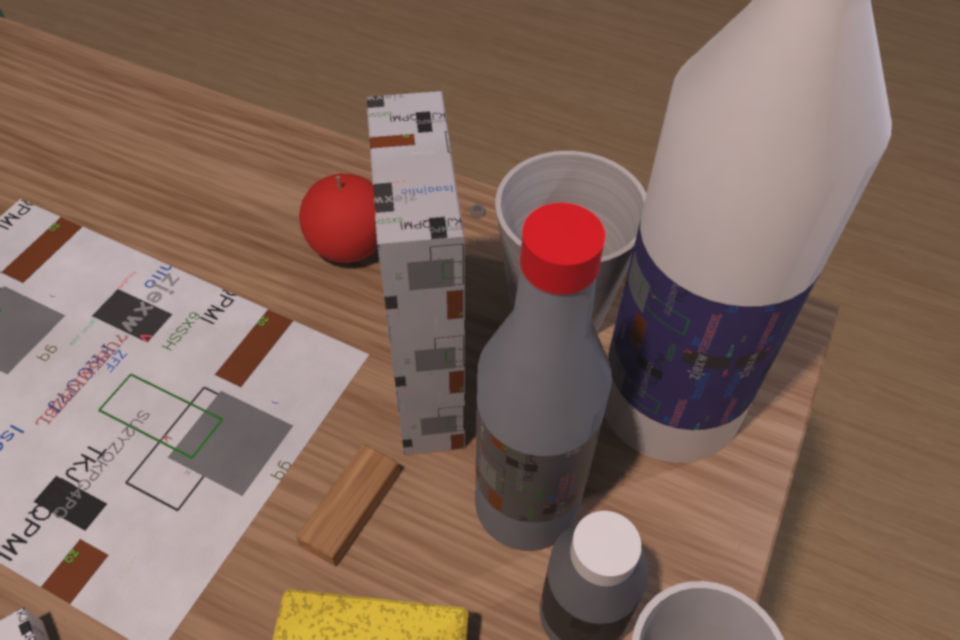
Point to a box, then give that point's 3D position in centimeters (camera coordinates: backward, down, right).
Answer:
(420, 265), at (-37.4, -2.4, -2.6)

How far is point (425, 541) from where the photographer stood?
483mm

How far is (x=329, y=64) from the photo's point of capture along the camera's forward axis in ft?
7.141

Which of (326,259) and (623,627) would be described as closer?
(623,627)

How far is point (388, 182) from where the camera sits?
0.379m

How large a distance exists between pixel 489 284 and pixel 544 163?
0.336ft

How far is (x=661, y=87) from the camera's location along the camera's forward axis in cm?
214.1

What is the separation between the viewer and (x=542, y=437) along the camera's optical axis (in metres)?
0.374

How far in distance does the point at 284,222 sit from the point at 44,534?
257mm

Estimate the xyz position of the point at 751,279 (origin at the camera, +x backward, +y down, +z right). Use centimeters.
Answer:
(-37.3, -1.8, 11.7)

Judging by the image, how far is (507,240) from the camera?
0.491m

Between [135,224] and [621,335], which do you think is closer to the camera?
[621,335]

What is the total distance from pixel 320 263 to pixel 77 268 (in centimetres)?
16.6

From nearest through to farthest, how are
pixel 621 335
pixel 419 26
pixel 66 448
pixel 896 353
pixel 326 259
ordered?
pixel 621 335 < pixel 66 448 < pixel 326 259 < pixel 896 353 < pixel 419 26

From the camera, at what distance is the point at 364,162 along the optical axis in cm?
65.9

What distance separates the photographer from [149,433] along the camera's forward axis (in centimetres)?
52.0

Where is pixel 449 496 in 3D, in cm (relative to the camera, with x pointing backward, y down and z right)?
(-49.9, 10.2, -1.8)

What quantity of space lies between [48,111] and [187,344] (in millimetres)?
272
